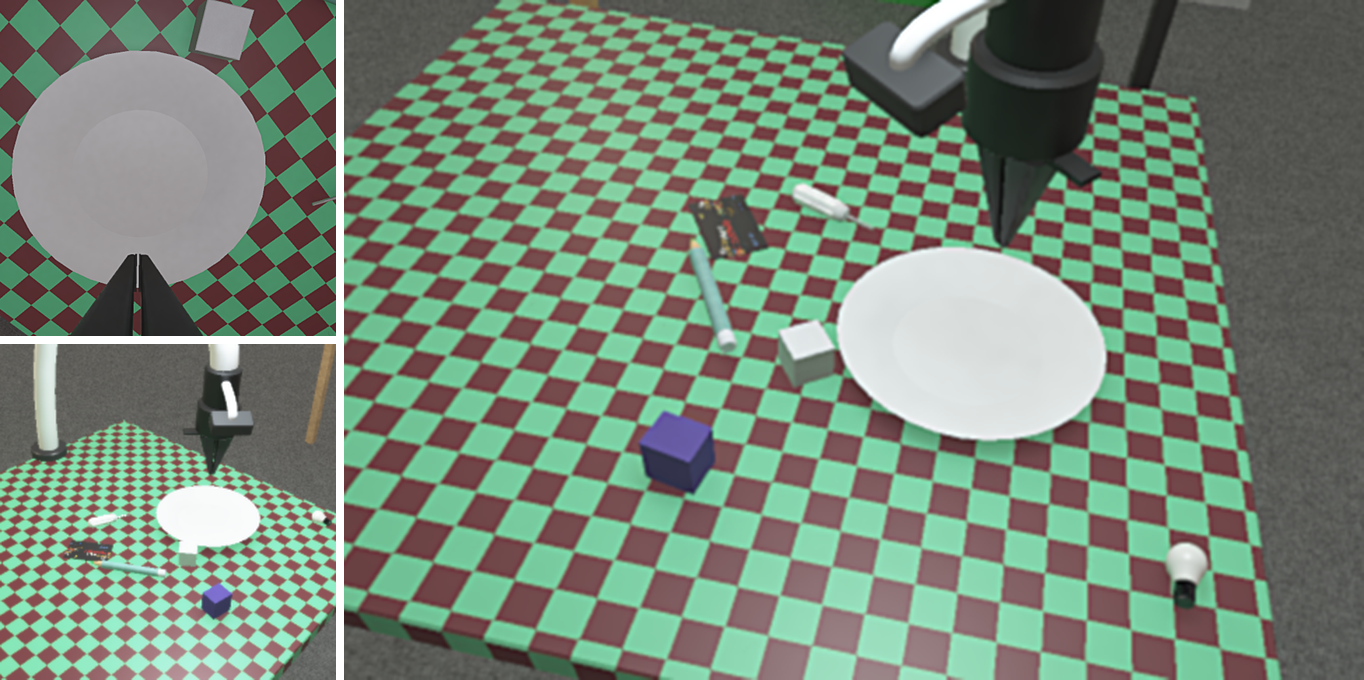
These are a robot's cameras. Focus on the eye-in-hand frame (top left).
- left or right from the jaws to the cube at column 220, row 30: Right.
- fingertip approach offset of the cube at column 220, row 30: 7.0 cm.
